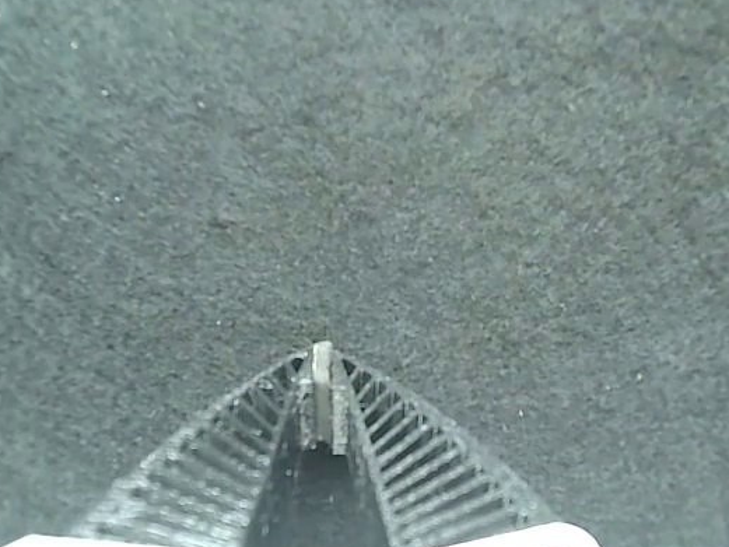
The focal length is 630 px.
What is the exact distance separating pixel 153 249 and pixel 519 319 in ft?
0.279

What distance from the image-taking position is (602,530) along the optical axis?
15.0cm

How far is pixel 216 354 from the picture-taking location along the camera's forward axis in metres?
0.149

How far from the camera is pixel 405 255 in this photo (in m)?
0.145

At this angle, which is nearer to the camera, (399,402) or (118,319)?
(399,402)

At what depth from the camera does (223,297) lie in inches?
5.80

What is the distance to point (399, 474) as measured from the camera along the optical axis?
0.315ft

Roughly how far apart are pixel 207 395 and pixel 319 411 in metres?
0.039

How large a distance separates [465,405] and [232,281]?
0.061m

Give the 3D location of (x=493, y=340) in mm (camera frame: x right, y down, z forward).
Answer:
(30, 15, 146)

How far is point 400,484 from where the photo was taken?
0.093 m

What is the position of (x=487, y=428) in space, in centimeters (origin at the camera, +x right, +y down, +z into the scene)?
(2.9, 3.6, 14.8)

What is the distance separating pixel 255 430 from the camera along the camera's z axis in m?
0.105

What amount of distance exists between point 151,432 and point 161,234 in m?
0.047

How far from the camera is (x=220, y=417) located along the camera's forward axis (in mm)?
106

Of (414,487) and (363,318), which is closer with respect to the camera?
(414,487)

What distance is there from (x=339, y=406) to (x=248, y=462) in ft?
0.082

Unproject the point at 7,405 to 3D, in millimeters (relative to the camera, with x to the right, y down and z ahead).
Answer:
(-84, 31, 153)

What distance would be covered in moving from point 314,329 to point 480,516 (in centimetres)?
6.9

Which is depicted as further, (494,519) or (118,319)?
(118,319)

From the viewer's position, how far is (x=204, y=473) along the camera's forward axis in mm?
93
